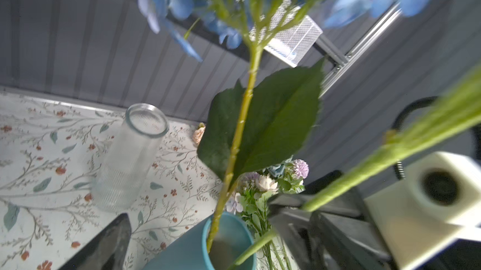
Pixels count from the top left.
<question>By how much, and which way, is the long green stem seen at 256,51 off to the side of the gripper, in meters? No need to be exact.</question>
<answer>Right: 0.03 m</answer>
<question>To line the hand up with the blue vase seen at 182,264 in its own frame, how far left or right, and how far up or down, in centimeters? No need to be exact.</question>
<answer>Left: 4 cm, down: 13 cm</answer>
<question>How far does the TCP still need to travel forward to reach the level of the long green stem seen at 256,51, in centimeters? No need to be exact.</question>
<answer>10 cm</answer>
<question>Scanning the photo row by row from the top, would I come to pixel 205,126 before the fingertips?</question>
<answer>Yes</answer>
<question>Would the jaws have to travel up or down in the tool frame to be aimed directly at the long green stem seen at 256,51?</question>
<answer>Up</answer>
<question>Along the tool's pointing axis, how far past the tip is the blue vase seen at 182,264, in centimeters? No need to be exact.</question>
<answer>5 cm</answer>
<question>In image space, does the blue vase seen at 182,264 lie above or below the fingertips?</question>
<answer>Below</answer>
